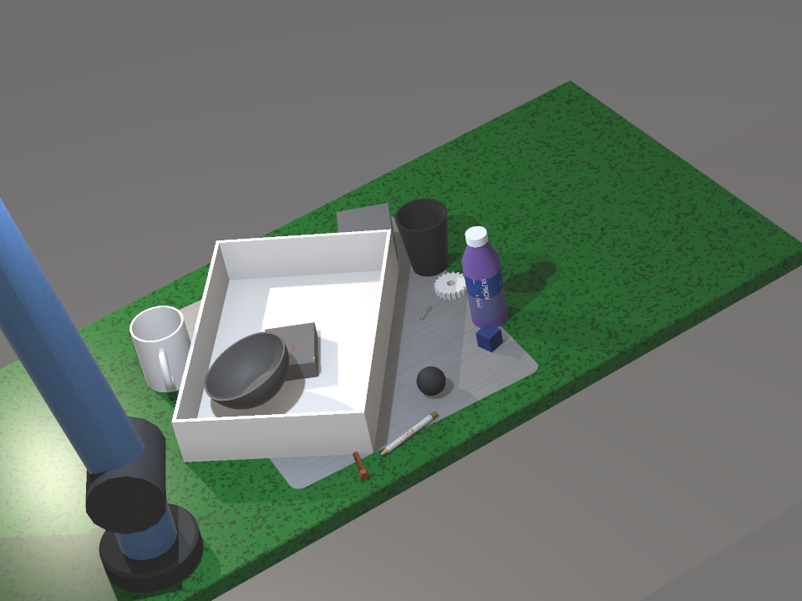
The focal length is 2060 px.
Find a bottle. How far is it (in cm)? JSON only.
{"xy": [484, 280], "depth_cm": 283.0}
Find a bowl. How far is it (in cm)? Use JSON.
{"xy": [249, 371], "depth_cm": 285.4}
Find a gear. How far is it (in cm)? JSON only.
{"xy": [450, 285], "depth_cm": 295.6}
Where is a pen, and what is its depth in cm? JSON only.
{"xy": [409, 433], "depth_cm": 274.3}
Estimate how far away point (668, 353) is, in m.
3.868
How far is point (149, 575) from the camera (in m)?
2.585
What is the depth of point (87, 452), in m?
2.481
